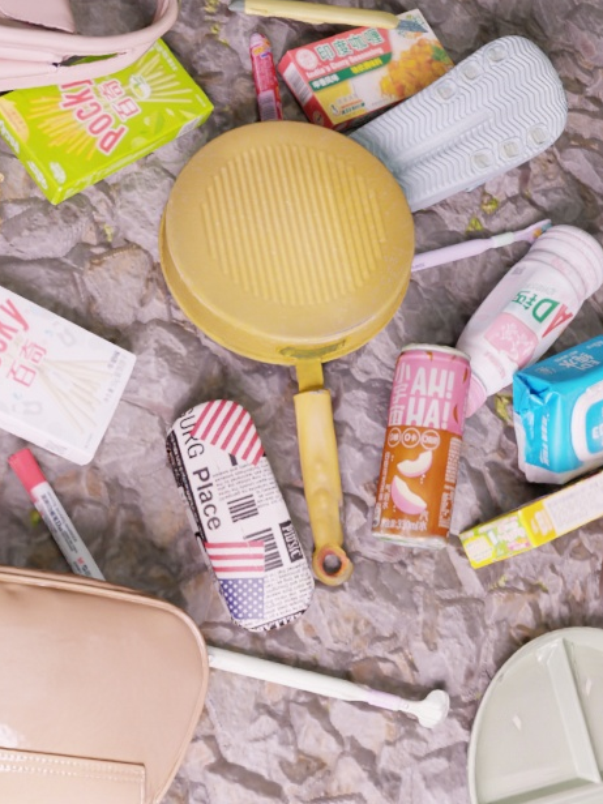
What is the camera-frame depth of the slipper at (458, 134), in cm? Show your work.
Edge pixels: (394, 177), (556, 70)
True size across the view: about 16.6 cm
Size in pixels = sqrt((556 - 394)^2 + (177 - 70)^2) = 194 px
Focal length: about 1200 px
Depth = focal length * true size / size in pixels = 1200 * 16.6 / 194 = 102.7 cm
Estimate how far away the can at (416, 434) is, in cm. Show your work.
Edge pixels: (436, 345), (408, 545)
True size across the view: about 15.1 cm
Size in pixels = sqrt((436 - 408)^2 + (545 - 345)^2) = 202 px
Depth = focal length * true size / size in pixels = 1200 * 15.1 / 202 = 89.7 cm
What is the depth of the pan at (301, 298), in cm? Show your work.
Edge pixels: (163, 206), (351, 575)
True size across the view: about 31.1 cm
Size in pixels = sqrt((351 - 163)^2 + (575 - 206)^2) = 414 px
Depth = focal length * true size / size in pixels = 1200 * 31.1 / 414 = 90.1 cm
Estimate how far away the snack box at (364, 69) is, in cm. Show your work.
Edge pixels: (296, 101), (433, 32)
True size across the view: about 13.4 cm
Size in pixels = sqrt((433 - 296)^2 + (101 - 32)^2) = 153 px
Depth = focal length * true size / size in pixels = 1200 * 13.4 / 153 = 105.1 cm
